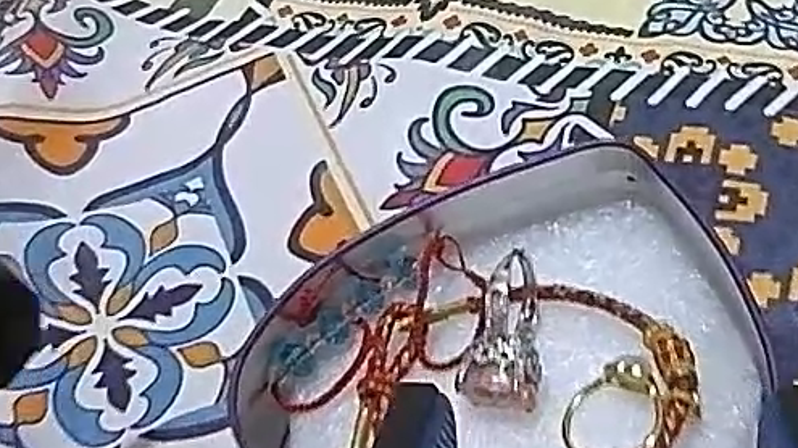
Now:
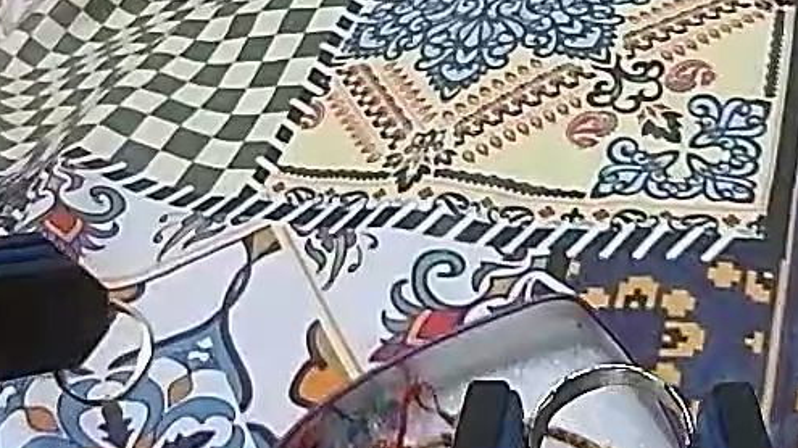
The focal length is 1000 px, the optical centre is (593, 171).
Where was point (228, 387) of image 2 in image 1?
[218, 234]
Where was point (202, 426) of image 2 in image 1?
[187, 278]
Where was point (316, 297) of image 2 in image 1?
[323, 134]
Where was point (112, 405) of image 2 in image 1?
[86, 252]
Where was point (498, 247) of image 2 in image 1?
[533, 86]
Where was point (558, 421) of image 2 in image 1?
[604, 289]
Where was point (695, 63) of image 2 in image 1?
out of view
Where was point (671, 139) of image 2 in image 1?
out of view
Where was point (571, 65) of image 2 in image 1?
out of view
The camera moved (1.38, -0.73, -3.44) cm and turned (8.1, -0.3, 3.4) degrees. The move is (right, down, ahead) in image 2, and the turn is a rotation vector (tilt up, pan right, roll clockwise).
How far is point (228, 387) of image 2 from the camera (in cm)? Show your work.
Match in image 1: (218, 234)
Lens distortion: too large to triangulate
Depth by eye ~ 27.3 cm
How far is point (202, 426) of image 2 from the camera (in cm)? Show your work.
Match in image 1: (187, 278)
Lens distortion: too large to triangulate
Depth by eye ~ 26.2 cm
